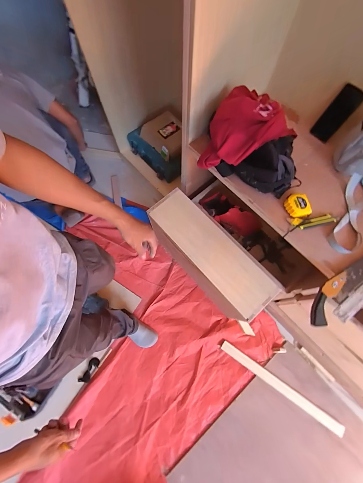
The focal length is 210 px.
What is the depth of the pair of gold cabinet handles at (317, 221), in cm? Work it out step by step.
Endpoints: (298, 226), (335, 217)
Actual size ~ 12.0 cm
Size in the image = sqrt((335 - 298)**2 + (226 - 217)**2) = 38 px
Distance = focal length * actual size / size in the image = 210 * 12.0 / 38 = 66.3 cm
